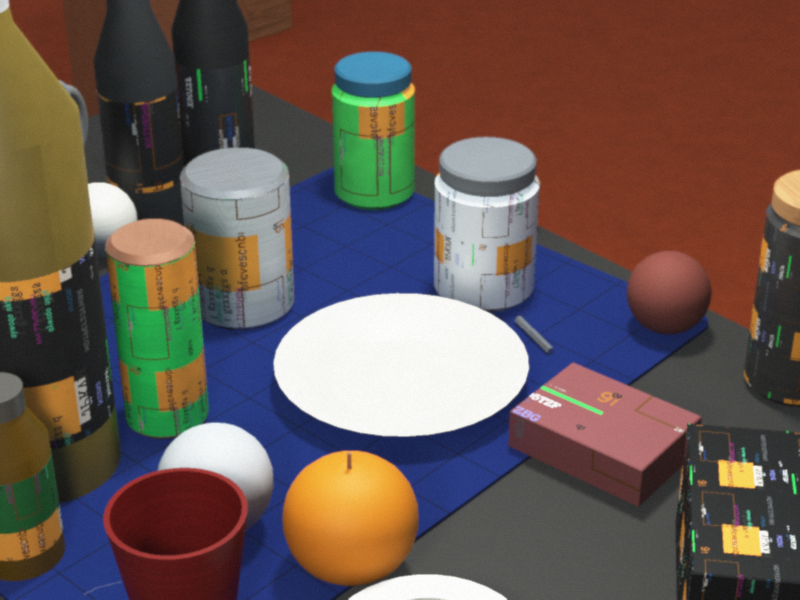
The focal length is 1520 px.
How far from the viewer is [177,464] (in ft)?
2.780

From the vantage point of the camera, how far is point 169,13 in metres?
2.988

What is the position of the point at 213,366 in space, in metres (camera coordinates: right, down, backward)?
(-0.126, 0.045, -1.032)

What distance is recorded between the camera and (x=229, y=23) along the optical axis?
1174 millimetres

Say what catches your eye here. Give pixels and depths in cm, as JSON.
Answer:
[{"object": "can", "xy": [158, 327], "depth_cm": 91.4}, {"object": "plate", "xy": [401, 364], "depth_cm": 102.7}]

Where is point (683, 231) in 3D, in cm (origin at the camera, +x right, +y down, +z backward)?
(56.9, -13.8, -305.6)

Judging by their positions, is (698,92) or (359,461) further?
(698,92)

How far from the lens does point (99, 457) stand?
2.997 ft

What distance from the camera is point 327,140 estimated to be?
1.339 m

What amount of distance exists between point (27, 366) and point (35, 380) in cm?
1.1

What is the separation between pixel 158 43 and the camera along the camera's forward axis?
1.125 metres

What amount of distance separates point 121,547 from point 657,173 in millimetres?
2639

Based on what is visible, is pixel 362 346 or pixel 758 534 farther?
pixel 362 346

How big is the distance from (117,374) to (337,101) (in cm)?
29.5

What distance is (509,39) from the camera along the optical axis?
12.881ft

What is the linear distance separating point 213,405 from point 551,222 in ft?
7.058

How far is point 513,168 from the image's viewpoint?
3.424ft

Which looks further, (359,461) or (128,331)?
(128,331)
